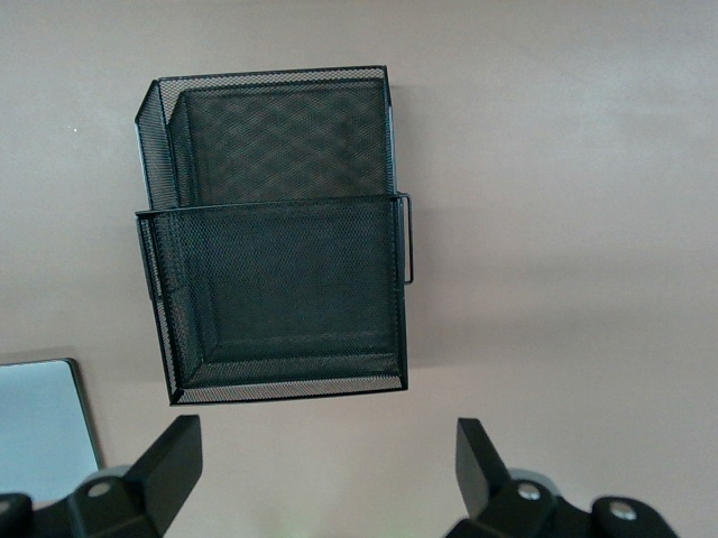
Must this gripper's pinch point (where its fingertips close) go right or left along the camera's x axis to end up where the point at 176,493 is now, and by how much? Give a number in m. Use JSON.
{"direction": "left", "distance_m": 0.045}

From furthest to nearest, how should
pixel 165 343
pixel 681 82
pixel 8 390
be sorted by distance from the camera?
pixel 8 390 → pixel 681 82 → pixel 165 343

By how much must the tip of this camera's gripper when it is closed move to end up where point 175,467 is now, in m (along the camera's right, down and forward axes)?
(-0.045, -0.001, -0.036)

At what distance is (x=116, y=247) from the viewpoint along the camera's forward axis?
1.829 ft

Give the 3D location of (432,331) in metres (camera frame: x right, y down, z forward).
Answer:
(0.096, 0.082, 0.590)

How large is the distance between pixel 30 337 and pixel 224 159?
1.192 feet

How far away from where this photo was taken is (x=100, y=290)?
57.0cm

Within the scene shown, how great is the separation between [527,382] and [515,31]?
1.494ft

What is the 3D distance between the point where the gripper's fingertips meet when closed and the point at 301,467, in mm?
527

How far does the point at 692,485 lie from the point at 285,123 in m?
0.786

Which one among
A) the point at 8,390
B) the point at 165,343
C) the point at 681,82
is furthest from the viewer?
the point at 8,390

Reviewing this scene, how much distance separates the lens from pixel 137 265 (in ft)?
1.847

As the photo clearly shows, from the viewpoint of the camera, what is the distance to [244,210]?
434mm

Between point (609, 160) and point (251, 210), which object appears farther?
point (609, 160)

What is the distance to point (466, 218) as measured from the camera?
0.558 metres

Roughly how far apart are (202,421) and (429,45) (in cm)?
58.1

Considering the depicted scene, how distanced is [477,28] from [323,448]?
58.9 cm

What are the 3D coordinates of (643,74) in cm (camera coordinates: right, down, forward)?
(34.4, -24.0, 52.5)

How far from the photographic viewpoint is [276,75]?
20.37 inches

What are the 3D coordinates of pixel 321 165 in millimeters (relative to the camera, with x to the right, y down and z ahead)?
(-50, -131, 540)

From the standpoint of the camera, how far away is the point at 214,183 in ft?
1.779

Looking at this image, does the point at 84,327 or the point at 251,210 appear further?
the point at 84,327

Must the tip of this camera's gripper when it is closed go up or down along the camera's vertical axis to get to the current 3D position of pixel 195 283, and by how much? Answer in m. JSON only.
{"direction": "up", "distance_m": 0.045}

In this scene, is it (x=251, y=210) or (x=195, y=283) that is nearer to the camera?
(x=251, y=210)

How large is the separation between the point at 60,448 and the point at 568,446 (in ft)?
2.407

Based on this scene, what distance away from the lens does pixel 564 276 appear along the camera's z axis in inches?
22.70

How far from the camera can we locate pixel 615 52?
519 millimetres
